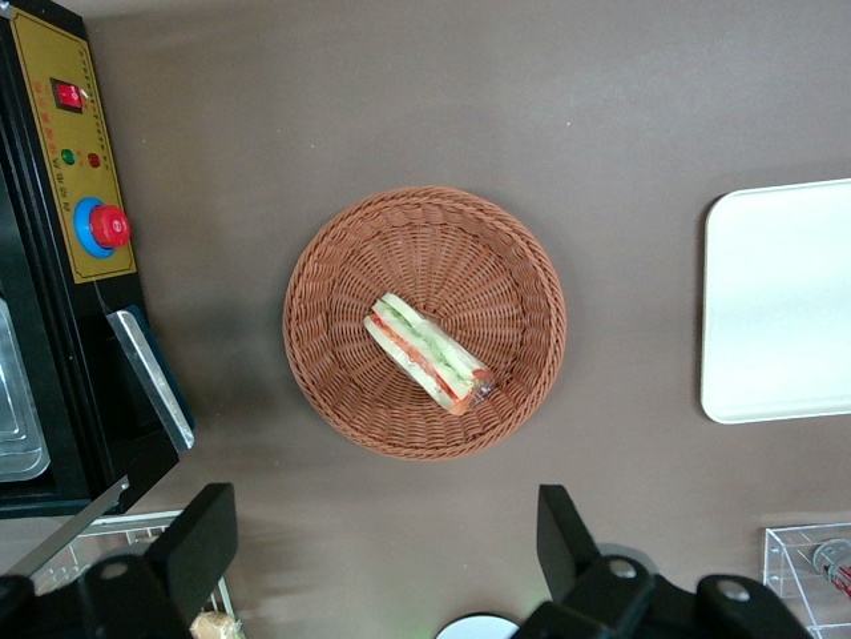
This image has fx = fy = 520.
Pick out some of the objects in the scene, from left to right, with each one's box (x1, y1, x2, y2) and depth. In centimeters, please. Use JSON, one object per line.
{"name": "clear plastic container", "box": [0, 298, 49, 482], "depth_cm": 51.7}
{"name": "black toaster oven", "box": [0, 0, 194, 518], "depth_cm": 47.5}
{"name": "white wire basket", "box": [31, 511, 237, 619], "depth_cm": 66.8}
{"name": "brown wicker basket", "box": [283, 188, 566, 461], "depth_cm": 55.1}
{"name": "wrapped sandwich", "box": [363, 293, 493, 415], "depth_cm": 49.0}
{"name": "white rectangular tray", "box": [702, 180, 851, 423], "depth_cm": 57.0}
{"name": "white wire basket", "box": [763, 523, 851, 639], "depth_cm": 65.9}

